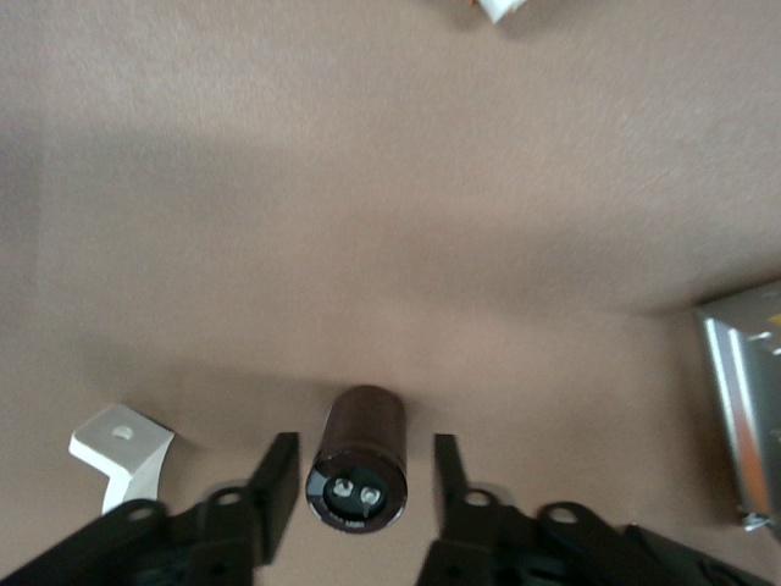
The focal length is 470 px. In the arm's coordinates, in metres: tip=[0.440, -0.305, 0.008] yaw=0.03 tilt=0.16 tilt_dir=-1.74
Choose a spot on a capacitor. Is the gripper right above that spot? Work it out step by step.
Capacitor: pixel (358, 459)
Going straight down, the gripper lands at: (364, 477)
Error right in the picture: about 0.002 m
Error up in the picture: about 0.024 m
Picture right, in the arm's axes = (cos(yaw), sin(yaw)) = (cos(0.03), sin(0.03)) = (1.000, 0.030)
Picture up, in the arm's axes = (-sin(yaw), cos(yaw)) = (-0.030, 1.000)
Move = error right * picture right + error up * picture up = 0.002 * (1.000, 0.030) + 0.024 * (-0.030, 1.000) = (0.001, 0.024) m
New position = tip + move = (0.440, -0.305) + (0.001, 0.024) = (0.441, -0.281) m
Distance to move = sqrt(0.001^2 + 0.024^2) = 0.024 m
Lined up (within 0.02 m)? 0.024 >= 0.02, so no
